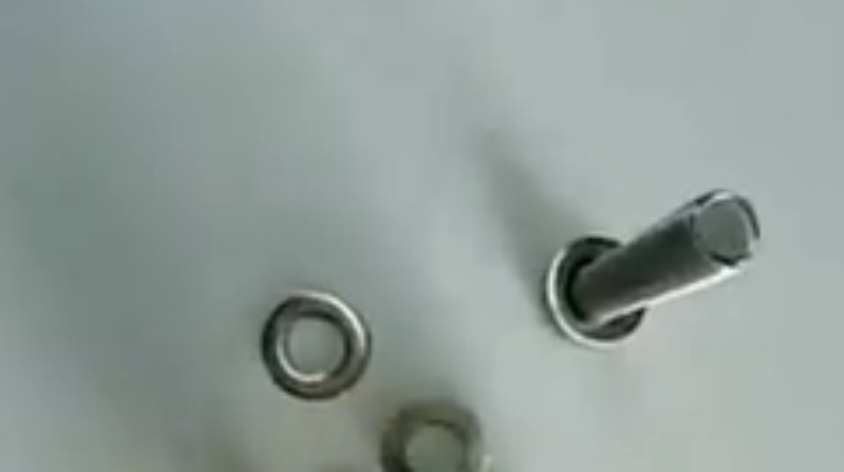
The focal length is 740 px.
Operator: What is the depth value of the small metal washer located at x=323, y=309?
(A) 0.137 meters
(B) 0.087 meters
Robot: (A) 0.137 meters
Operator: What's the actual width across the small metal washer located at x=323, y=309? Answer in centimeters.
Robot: 2.0 centimeters
